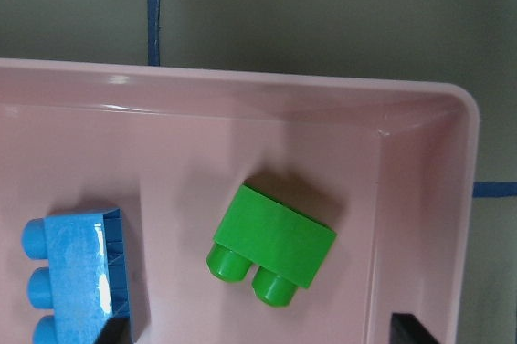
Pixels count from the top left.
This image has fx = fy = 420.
### How far is the green block at (262,233) displaced vertically from the end effector's aim, in the end effector frame? Use cm. Answer in a sentence.
The end-effector-frame vertical offset from the gripper line to the green block at (262,233) comes out to 1.3 centimeters up.

### how far do the fingers have to go forward to get to the blue block at (81,285)
Use cm. Answer in a sentence.
Projected onto the approach axis, the distance from the fingertips to the blue block at (81,285) comes to 8.9 centimeters.

### Relative to the gripper, how far over to the left or right is the blue block at (81,285)? Use cm. Answer in a sentence.
The lateral offset of the blue block at (81,285) from the gripper fingertips is 9.8 centimeters left.

